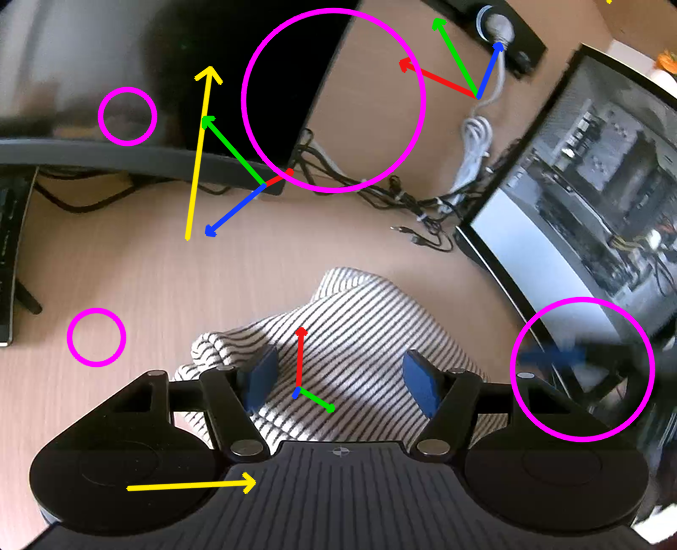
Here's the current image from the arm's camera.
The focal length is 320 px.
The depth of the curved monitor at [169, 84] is 12.6 cm.
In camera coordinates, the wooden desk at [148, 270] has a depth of 21.9 cm.
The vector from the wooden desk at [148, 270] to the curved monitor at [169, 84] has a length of 14.4 cm.
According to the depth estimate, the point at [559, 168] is 37.7 cm from the camera.
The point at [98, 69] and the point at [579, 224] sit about 53.3 cm from each other.
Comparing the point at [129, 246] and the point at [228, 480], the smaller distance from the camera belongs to the point at [228, 480].
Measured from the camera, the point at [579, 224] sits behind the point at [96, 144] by 23.2 cm.
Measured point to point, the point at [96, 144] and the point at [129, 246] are 11.6 cm apart.
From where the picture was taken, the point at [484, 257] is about 48.4 cm away.
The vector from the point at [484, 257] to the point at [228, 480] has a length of 51.3 cm.
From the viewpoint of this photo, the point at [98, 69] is 10.0 cm away.
